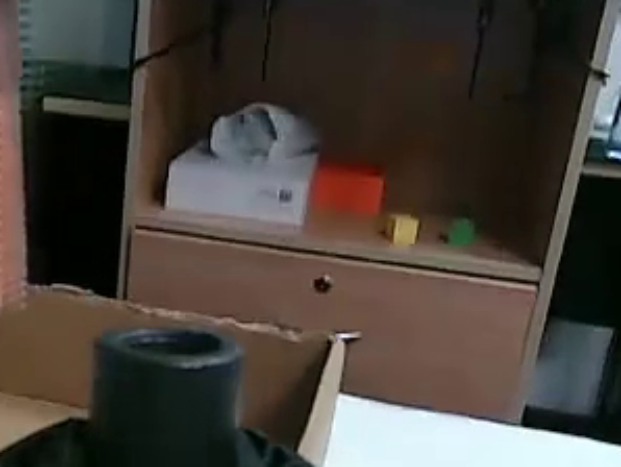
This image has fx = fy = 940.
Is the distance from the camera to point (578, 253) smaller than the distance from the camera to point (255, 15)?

No

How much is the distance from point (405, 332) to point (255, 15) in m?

0.52 m

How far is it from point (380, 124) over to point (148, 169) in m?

0.35 m

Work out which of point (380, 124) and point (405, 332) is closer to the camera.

Point (405, 332)

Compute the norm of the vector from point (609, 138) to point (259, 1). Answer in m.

0.57 m

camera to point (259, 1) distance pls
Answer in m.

1.36 m

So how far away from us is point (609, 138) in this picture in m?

1.51 m

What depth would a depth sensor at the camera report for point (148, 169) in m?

1.24 m

